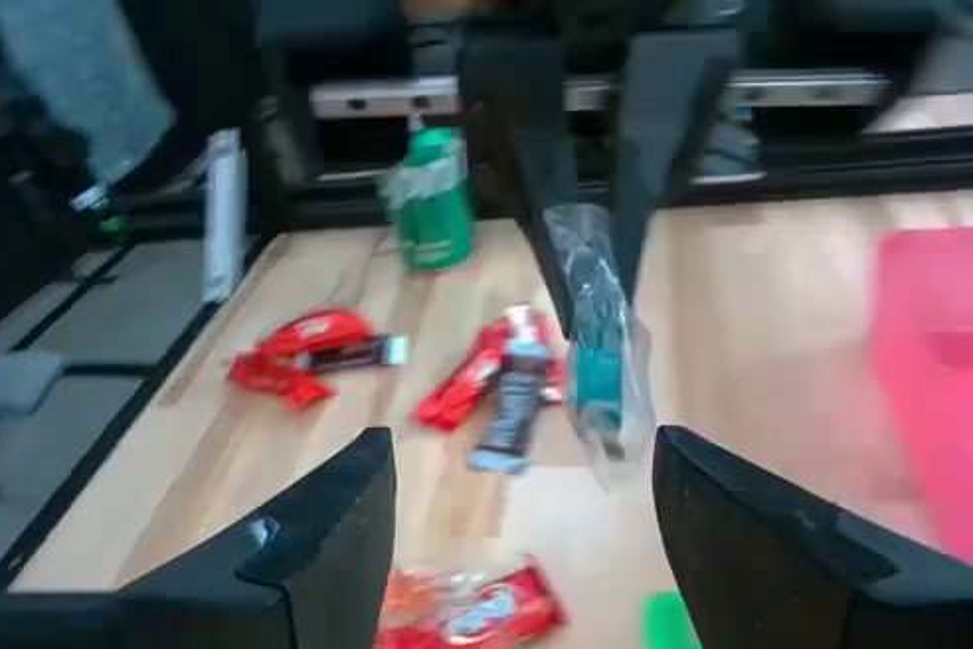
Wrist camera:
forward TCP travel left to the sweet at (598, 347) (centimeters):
4
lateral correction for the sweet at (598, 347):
right
